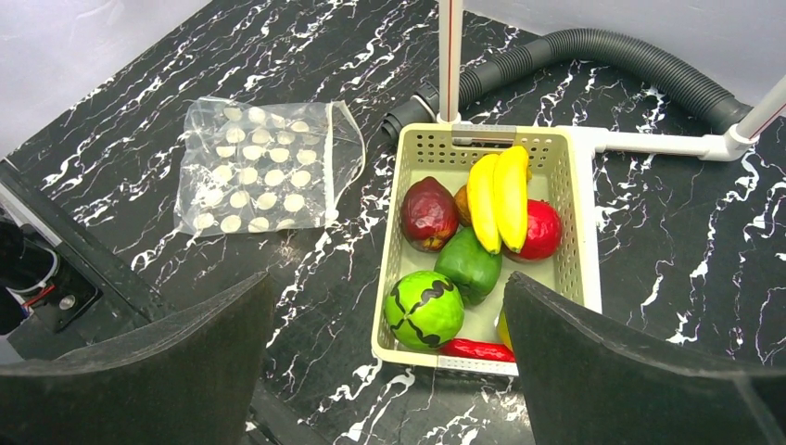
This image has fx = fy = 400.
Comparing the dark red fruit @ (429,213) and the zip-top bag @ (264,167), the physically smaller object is the dark red fruit.
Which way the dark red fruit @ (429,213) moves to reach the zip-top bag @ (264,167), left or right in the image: left.
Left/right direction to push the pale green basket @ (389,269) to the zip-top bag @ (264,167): left.
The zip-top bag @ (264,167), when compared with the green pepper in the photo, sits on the left.
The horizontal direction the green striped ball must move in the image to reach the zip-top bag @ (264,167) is left.
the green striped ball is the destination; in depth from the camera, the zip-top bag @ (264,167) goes closer
